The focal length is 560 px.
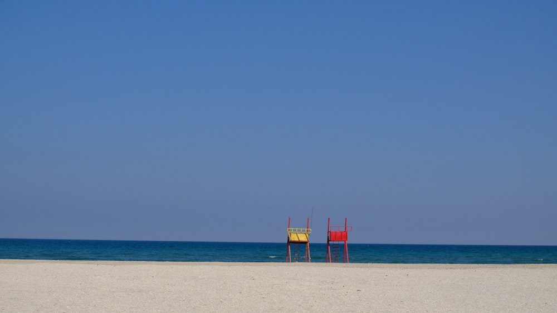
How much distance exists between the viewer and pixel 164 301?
1592 centimetres

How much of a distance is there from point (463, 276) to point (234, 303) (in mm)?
13201

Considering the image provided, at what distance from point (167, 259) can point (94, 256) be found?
10.9 meters

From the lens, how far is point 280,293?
17922 mm

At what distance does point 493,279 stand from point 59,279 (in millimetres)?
17446

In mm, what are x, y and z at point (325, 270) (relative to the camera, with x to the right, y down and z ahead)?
(2317, 5688, 27719)

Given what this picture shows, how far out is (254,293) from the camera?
17766 mm

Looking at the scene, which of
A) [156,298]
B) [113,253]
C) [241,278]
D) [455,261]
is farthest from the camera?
[113,253]

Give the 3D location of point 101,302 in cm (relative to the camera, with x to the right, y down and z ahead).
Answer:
(-491, 407, 1545)

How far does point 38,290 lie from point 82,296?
7.28ft

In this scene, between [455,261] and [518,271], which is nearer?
[518,271]

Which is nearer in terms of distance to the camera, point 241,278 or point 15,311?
point 15,311

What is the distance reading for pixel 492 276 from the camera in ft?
80.4

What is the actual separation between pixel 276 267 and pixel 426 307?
14.7 meters

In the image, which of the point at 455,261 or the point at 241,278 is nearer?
the point at 241,278

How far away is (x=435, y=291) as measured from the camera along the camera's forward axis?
19.0 m

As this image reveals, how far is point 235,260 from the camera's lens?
64875mm

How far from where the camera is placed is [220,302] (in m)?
15.9

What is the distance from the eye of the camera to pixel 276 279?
2225cm

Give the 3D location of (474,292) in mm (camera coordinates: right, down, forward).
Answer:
(6666, 4614, 18891)

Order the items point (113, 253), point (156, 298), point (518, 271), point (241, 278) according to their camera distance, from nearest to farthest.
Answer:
point (156, 298)
point (241, 278)
point (518, 271)
point (113, 253)

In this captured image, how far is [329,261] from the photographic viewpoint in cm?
4825

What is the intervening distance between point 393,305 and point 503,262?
50961 mm
